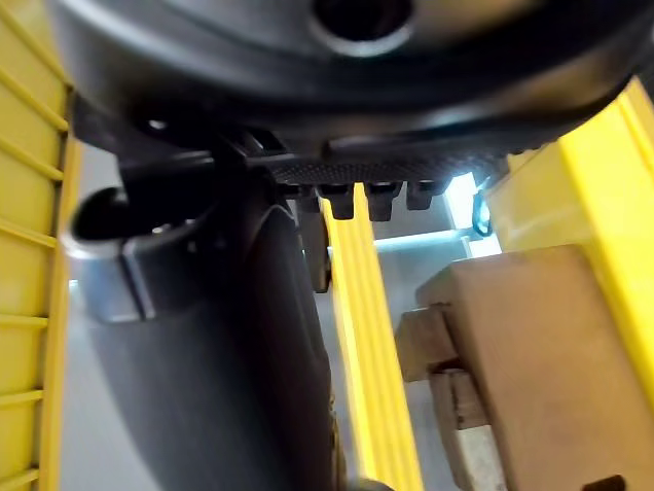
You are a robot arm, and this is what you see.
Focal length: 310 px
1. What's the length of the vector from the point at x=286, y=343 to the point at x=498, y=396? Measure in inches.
roughly 23.6 inches
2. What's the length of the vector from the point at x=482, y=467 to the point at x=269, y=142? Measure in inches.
roughly 25.6 inches
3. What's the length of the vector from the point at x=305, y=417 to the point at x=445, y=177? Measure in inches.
roughly 2.6 inches
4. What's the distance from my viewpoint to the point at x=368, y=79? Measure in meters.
roughly 0.046 meters
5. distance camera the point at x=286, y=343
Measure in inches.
roughly 2.5 inches
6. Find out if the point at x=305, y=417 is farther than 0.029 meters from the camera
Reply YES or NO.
YES
